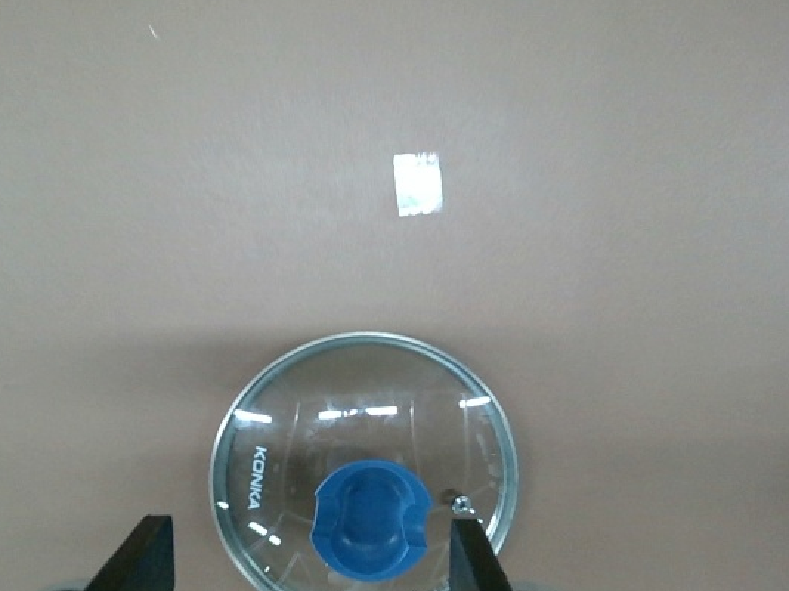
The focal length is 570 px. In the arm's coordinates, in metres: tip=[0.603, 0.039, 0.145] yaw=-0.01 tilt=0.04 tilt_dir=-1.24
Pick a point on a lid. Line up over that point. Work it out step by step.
Lid: pixel (300, 433)
Where the gripper would land: (326, 398)
Error right in the picture ≈ -0.015 m
Error up in the picture ≈ -0.019 m
Picture right, in the arm's axes = (cos(yaw), sin(yaw)) = (cos(-0.01), sin(-0.01)) = (1.000, -0.010)
Picture up, in the arm's axes = (-sin(yaw), cos(yaw)) = (0.010, 1.000)
Move = error right × picture right + error up × picture up = -0.015 × (1.000, -0.010) + (-0.019) × (0.010, 1.000) = (-0.015, -0.019) m
New position = tip + move = (0.603, 0.039) + (-0.015, -0.019) = (0.588, 0.020) m
Length of the move = √((-0.015)² + (-0.019)²) = 0.024 m
Lined up already (within 0.02 m)? 0.024 ≥ 0.02, so no
